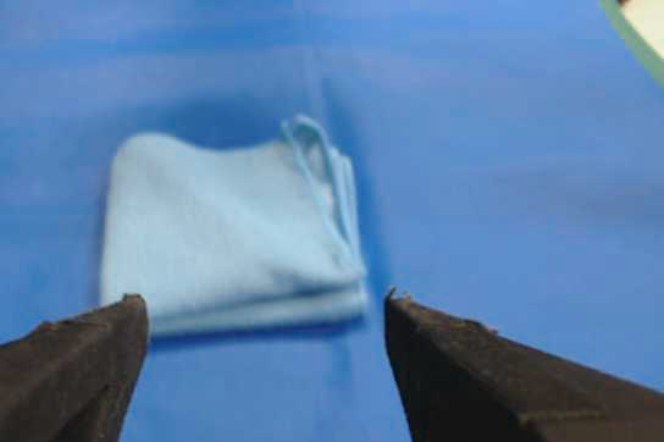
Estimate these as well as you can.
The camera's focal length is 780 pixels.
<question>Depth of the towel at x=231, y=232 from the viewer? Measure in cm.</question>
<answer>Roughly 44.7 centimeters.</answer>
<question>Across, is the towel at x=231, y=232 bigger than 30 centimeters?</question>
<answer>No.</answer>
